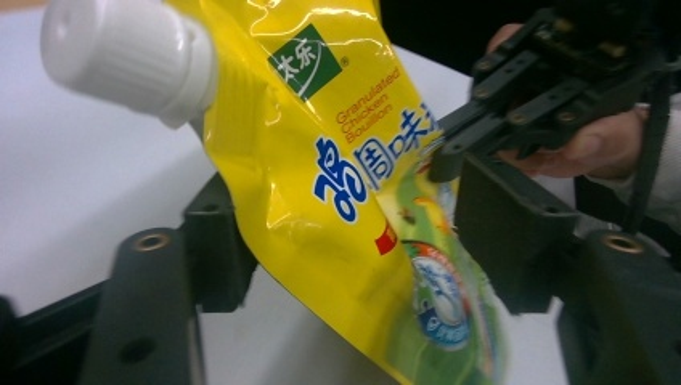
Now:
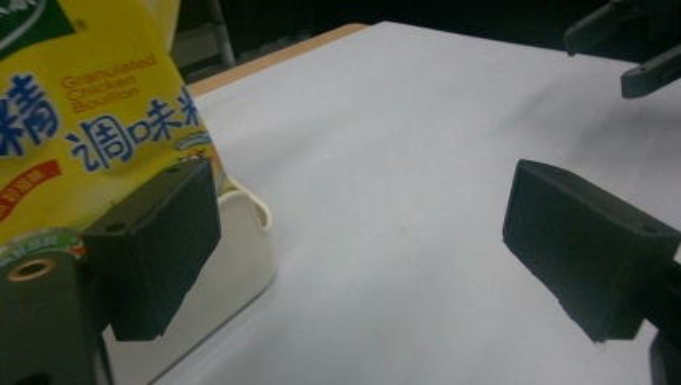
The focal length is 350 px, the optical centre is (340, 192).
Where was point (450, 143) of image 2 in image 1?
hidden
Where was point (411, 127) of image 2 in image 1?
hidden
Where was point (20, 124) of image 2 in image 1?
moved
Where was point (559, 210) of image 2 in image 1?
on the gripper
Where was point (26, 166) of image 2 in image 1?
moved
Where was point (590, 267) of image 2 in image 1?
on the gripper
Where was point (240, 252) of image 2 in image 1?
out of view
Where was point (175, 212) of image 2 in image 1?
on the gripper
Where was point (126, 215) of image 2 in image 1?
on the gripper
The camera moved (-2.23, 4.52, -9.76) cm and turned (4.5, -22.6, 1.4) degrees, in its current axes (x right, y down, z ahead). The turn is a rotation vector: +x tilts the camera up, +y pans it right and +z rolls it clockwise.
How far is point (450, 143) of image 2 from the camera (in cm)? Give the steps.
Same point in image 1: hidden, so can't triangulate
Depth: about 34.1 cm
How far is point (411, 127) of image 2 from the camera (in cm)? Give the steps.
Same point in image 1: hidden, so can't triangulate
Depth: about 36.7 cm
